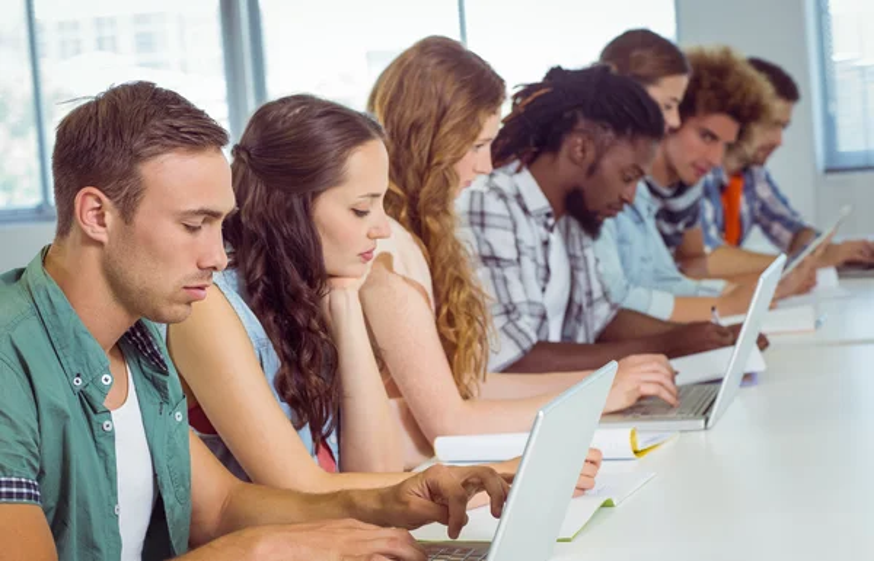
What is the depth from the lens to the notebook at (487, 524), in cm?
137.0
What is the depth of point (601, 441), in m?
1.663
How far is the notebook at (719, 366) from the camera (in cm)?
228.9
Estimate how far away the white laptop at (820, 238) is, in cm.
360.1
